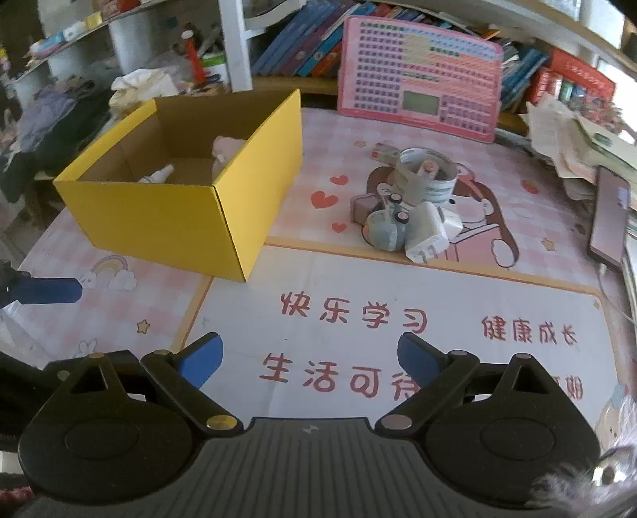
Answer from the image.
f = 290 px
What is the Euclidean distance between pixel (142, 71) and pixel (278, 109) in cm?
43.6 cm.
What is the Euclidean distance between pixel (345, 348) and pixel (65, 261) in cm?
39.9 cm.
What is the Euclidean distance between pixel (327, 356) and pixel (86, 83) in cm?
79.3 cm.
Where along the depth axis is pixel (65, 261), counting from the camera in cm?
32.6 cm.
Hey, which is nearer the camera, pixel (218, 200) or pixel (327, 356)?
Pixel (218, 200).
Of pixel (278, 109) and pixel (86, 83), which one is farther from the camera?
Pixel (86, 83).
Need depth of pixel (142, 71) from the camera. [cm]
45.5 cm.
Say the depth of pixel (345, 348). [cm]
25.0 cm.
